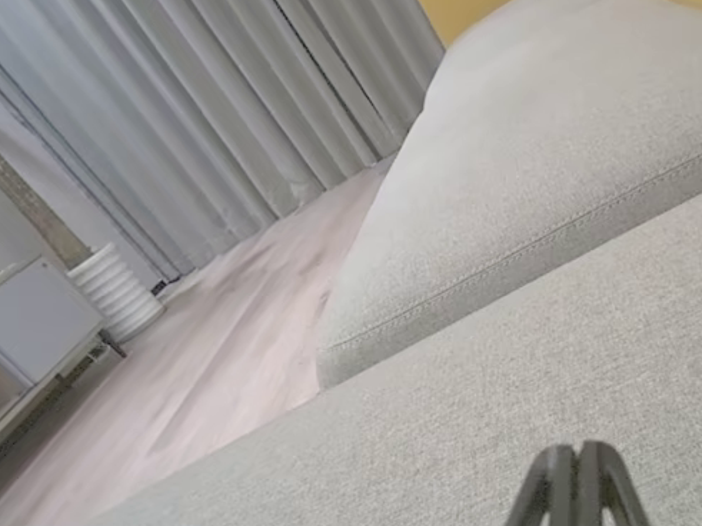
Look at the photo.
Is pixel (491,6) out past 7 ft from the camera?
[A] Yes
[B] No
[A] Yes
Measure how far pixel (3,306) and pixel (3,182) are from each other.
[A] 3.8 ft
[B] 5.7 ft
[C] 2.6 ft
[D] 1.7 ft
[C] 2.6 ft
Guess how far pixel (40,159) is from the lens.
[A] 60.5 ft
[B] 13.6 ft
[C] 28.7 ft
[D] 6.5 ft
[B] 13.6 ft
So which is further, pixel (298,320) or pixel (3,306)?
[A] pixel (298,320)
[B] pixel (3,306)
[B] pixel (3,306)
